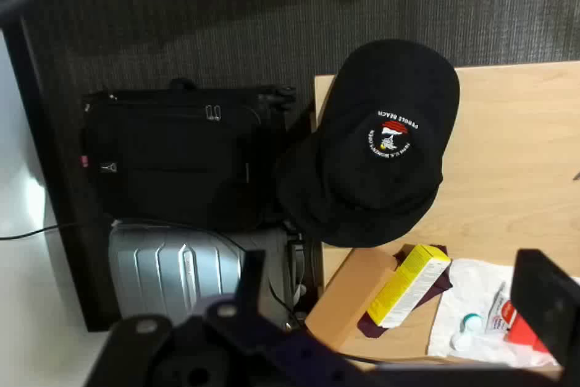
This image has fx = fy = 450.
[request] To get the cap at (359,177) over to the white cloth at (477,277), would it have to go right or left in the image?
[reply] right
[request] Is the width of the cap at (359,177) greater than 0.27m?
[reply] no
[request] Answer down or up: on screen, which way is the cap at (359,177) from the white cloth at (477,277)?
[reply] up
